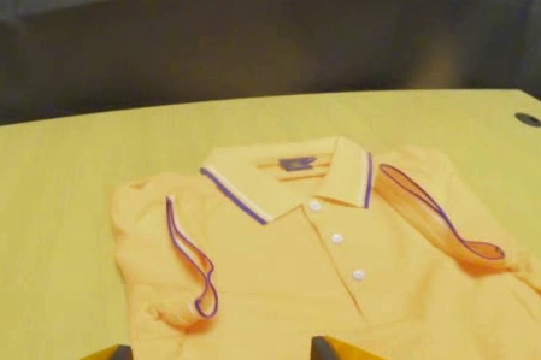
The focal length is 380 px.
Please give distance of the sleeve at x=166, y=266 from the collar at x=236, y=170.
Approximately 0.149 m.
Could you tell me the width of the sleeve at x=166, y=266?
About 0.066 m across.
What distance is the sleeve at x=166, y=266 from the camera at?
About 0.271 m.
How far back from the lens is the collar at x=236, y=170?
Depth: 0.382 m.
